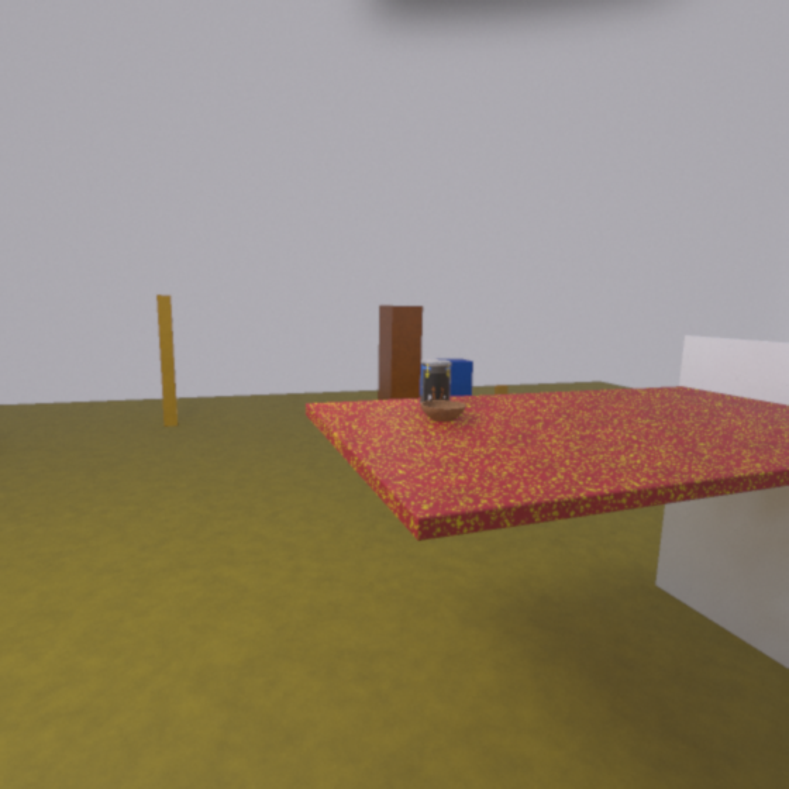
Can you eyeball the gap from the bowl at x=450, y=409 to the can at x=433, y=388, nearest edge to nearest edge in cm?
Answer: 8
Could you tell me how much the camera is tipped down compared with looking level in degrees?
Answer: 10
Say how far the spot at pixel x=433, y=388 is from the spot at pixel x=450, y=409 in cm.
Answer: 18
